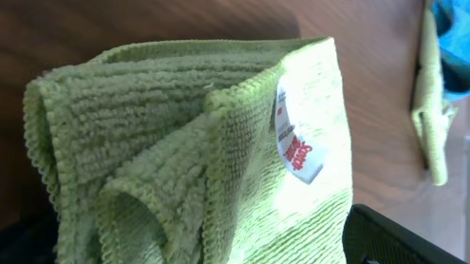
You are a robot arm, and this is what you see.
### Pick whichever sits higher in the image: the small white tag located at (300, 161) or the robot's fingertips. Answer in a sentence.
The small white tag located at (300, 161) is higher in the image.

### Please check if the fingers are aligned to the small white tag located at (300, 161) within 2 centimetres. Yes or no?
no

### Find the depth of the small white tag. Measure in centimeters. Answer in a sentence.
The small white tag is at a depth of 11.8 centimetres.

